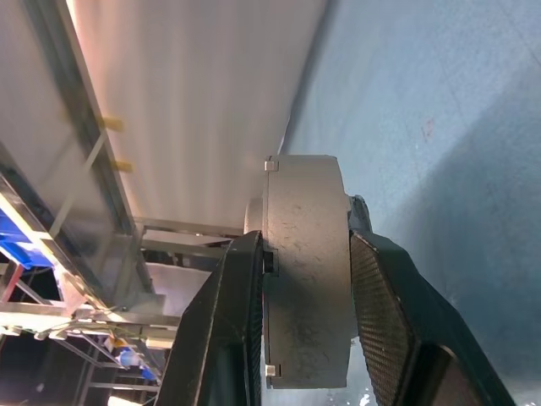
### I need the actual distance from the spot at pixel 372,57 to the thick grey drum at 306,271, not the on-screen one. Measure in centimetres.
Measured point to point, the spot at pixel 372,57 and the thick grey drum at 306,271 are 26.8 cm apart.

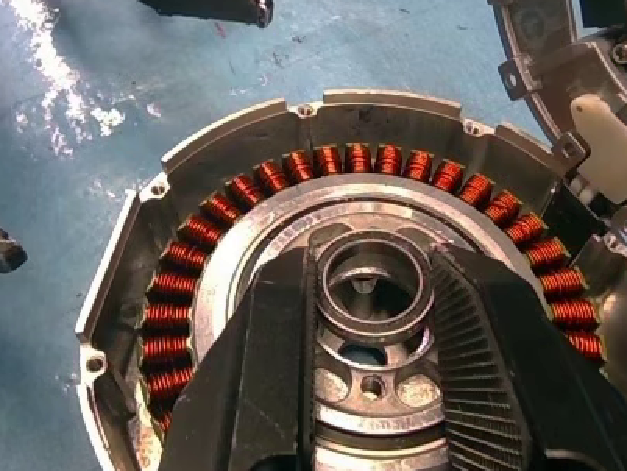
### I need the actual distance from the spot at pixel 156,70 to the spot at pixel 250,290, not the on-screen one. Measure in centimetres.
Measured point to point, the spot at pixel 156,70 and the spot at pixel 250,290 are 12.2 cm apart.

